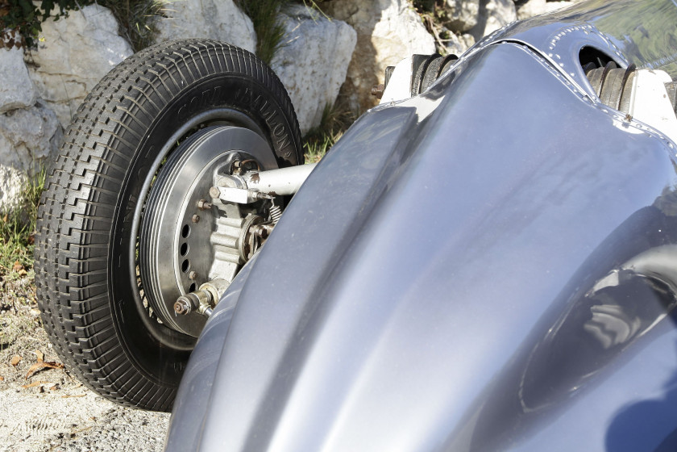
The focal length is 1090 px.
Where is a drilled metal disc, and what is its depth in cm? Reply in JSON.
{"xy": [184, 219], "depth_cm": 203.2}
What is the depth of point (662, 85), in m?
1.704
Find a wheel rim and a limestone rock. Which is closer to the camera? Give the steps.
Wheel rim: pixel (157, 169), depth ≈ 206.9 cm
Limestone rock: pixel (313, 61), depth ≈ 366.1 cm
Comparison: 206.9 < 366.1
Closer: wheel rim
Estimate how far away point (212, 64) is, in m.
2.148
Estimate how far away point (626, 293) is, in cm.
148.2
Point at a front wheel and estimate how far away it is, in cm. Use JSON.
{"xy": [148, 207], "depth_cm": 201.1}
